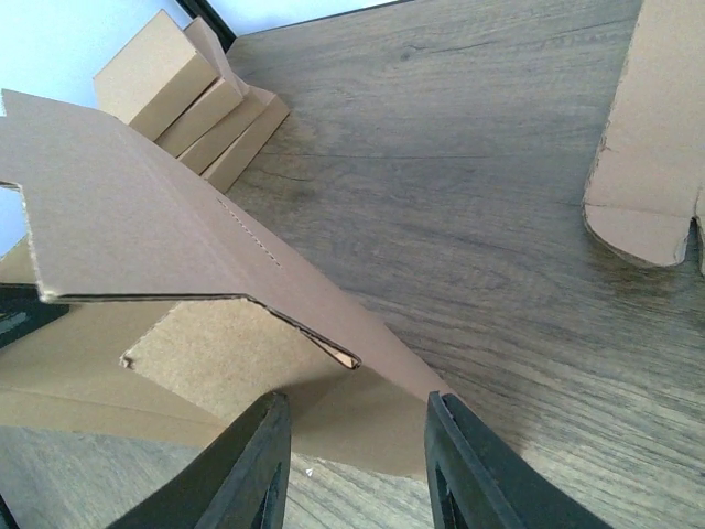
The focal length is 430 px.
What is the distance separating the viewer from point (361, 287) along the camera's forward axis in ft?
1.175

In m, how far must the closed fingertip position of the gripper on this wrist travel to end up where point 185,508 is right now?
0.048

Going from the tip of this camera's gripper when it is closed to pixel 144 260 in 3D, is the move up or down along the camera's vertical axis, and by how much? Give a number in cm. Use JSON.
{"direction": "up", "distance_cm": 3.5}

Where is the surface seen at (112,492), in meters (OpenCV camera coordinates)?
(-0.220, 0.211, 0.394)

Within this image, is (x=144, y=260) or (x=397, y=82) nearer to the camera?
(x=144, y=260)

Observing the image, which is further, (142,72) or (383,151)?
(142,72)

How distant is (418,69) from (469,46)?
0.055 m

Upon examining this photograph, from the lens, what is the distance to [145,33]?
0.532 metres

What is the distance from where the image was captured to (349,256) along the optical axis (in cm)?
38.0

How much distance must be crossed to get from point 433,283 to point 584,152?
0.479 ft

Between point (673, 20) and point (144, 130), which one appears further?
point (144, 130)

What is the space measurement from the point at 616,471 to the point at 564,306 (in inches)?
3.73

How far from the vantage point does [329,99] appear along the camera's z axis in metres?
0.504

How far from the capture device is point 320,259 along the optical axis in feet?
1.296

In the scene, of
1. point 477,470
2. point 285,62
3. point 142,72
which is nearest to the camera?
point 477,470

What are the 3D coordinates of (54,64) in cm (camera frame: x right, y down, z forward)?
(-41.4, -28.0, 59.4)

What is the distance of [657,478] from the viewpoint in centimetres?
21.3

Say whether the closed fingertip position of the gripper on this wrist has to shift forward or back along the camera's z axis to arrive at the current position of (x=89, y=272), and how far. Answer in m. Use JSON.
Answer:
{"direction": "back", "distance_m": 0.024}

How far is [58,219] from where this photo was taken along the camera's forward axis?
8.1 cm

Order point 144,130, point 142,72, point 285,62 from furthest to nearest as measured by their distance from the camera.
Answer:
point 285,62, point 142,72, point 144,130

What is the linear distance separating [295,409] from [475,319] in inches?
8.53

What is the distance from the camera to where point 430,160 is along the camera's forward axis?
1.257 feet

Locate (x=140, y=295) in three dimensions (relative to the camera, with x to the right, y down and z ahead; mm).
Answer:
(-36, 5, 73)

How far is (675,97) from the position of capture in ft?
0.941

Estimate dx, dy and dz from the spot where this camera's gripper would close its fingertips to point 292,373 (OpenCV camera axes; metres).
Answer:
(-0.015, -0.010, 0.003)

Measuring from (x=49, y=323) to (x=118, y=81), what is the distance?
0.412m

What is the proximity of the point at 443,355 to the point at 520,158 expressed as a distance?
0.167m
